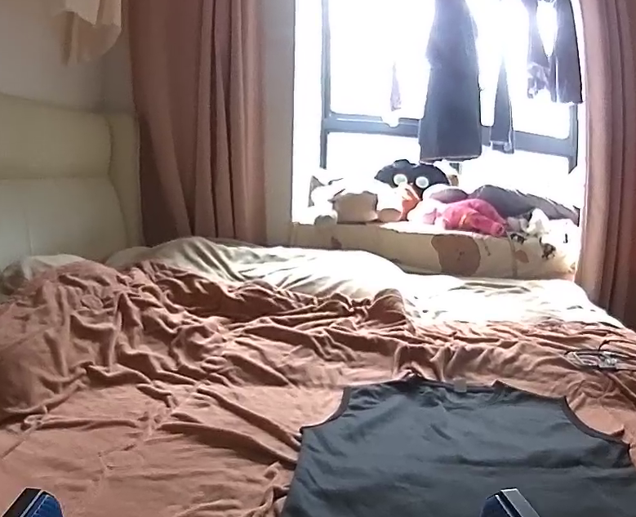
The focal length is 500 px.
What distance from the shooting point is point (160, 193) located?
186.0cm

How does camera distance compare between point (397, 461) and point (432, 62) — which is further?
point (432, 62)

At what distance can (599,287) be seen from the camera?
178.6 cm

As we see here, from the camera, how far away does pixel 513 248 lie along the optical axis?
6.413ft

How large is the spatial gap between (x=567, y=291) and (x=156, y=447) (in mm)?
1574

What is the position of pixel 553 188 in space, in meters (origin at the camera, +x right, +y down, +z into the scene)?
(1.198, -0.392, 2.343)

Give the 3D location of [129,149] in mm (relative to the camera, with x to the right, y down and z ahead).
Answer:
(-705, -435, 1788)

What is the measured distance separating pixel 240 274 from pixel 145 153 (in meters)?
0.707

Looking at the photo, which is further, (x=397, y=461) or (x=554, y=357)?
(x=554, y=357)

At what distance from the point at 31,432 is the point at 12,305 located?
332 mm

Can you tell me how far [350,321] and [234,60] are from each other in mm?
918

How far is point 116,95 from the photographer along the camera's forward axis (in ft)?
5.789

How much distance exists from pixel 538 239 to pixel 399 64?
109.5cm

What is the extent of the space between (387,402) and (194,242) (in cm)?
97.5

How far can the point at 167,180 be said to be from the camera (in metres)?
1.810

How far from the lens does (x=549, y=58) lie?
84.04 inches

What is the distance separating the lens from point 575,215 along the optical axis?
2121 mm

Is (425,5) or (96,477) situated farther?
(425,5)

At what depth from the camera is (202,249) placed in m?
1.550

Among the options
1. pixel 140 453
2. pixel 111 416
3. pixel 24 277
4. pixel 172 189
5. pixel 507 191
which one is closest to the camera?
pixel 140 453

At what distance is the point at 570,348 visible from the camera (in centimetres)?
107.5

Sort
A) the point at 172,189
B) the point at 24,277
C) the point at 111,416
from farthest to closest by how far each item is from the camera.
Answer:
the point at 172,189 > the point at 24,277 > the point at 111,416

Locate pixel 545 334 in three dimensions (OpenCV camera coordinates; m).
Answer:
(0.587, 0.174, 1.177)
